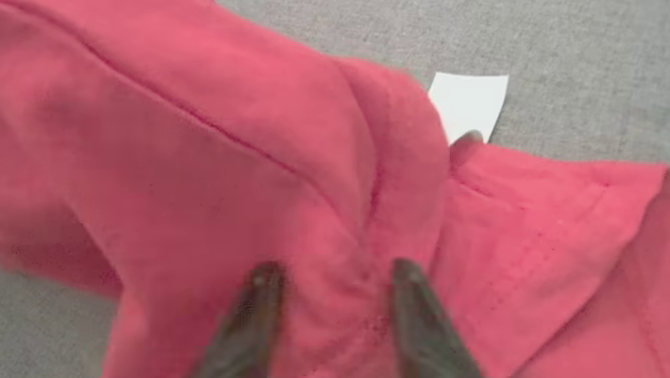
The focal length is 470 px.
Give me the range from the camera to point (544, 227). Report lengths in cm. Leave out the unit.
11.8
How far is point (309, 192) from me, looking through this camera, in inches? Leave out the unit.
4.0
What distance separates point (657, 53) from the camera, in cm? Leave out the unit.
16.7
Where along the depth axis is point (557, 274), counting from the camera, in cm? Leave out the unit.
11.3
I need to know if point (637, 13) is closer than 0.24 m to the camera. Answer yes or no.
yes
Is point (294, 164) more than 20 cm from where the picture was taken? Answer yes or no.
no
